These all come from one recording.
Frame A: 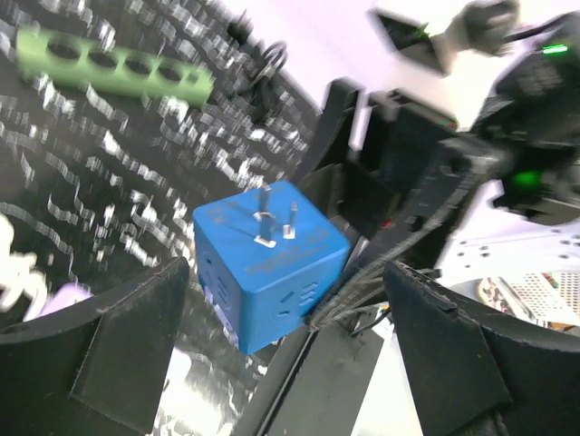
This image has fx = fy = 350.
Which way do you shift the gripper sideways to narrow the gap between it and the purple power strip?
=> left
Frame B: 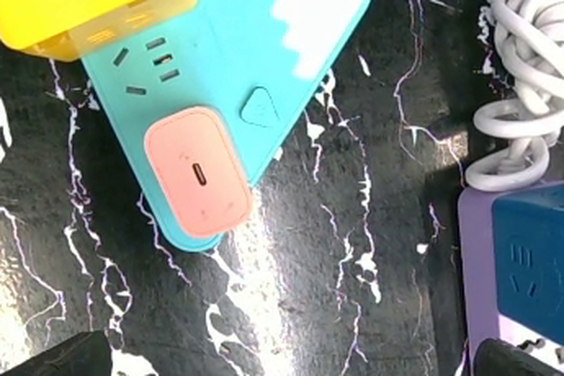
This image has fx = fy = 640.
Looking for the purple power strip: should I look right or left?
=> right
